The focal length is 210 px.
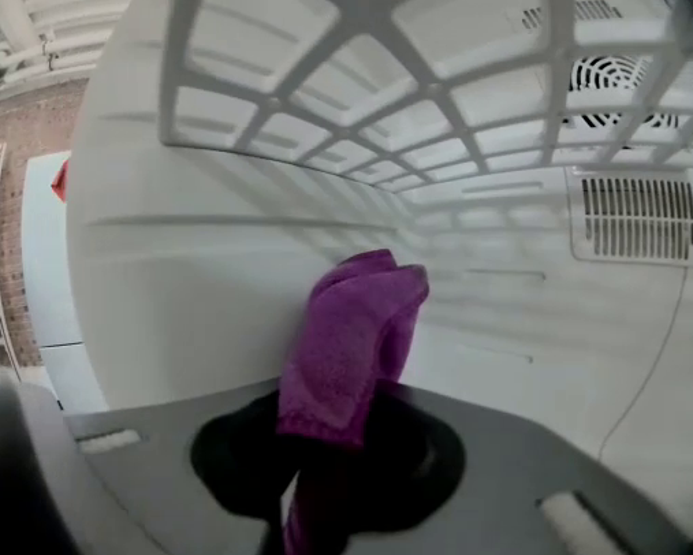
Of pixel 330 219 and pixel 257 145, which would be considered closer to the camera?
pixel 257 145

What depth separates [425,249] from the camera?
0.560ft

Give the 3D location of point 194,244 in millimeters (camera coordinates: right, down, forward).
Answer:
(-58, -13, 68)

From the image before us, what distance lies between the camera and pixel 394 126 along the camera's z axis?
5.74 inches

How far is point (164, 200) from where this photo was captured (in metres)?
0.057

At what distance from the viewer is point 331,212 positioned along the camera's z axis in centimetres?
11.6

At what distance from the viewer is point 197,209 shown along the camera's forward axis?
0.067 meters

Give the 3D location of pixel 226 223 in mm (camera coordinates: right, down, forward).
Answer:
(-49, -22, 76)

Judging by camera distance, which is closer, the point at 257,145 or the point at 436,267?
the point at 257,145

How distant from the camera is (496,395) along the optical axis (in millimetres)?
133

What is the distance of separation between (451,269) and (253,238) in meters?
0.146

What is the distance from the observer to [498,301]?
0.136m

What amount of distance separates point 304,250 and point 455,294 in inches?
4.93

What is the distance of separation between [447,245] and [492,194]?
0.169ft

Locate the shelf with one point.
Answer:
[431, 78]

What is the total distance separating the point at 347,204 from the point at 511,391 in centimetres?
18.5

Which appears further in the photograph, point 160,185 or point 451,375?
point 451,375

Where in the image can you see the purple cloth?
[353, 334]

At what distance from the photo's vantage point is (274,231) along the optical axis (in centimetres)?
9.2

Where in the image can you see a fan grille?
(613, 74)
